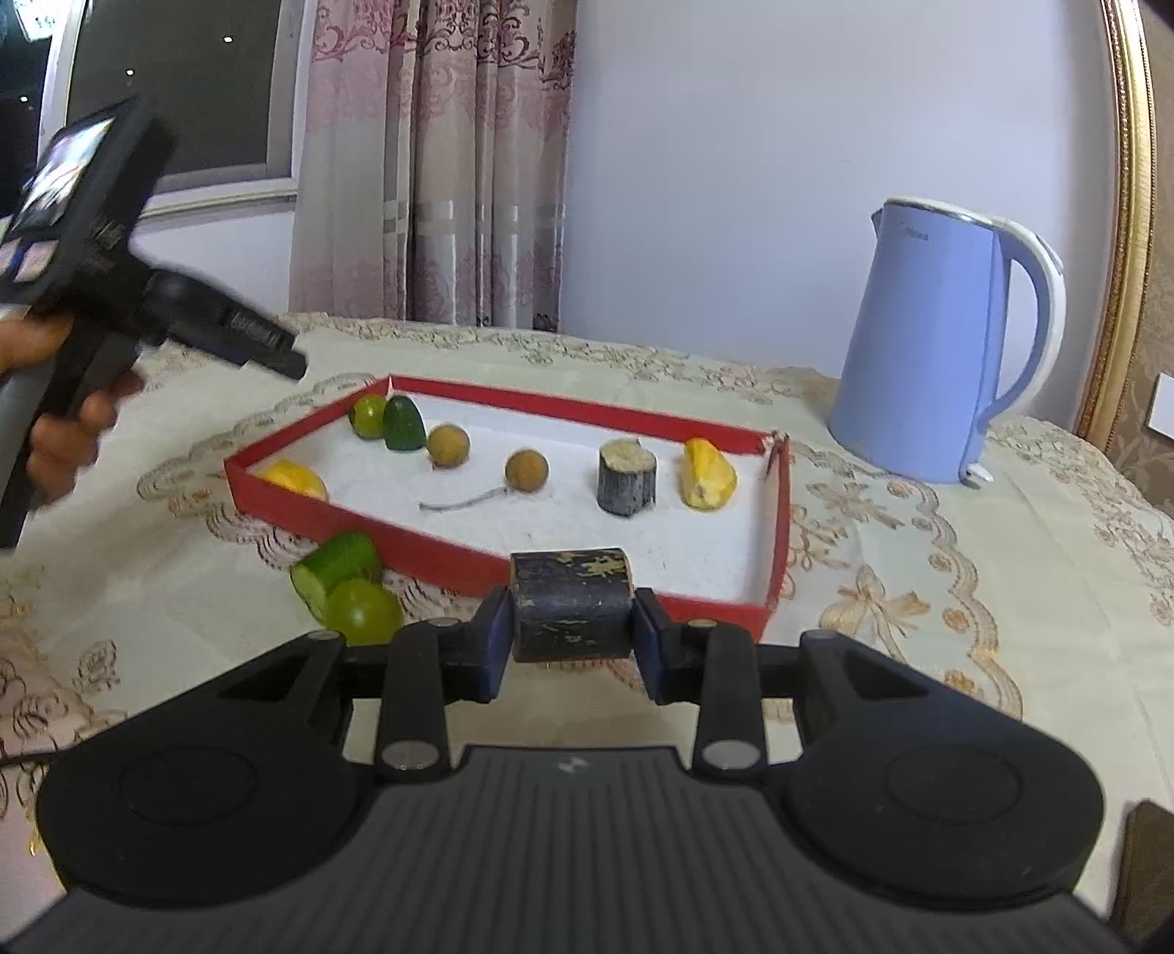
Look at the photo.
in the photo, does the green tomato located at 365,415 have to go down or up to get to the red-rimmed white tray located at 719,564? down
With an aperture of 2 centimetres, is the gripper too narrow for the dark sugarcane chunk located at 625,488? yes
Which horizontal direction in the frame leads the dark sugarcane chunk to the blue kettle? right
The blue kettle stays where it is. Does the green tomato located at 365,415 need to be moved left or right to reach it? right
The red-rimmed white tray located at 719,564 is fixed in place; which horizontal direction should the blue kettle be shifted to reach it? left
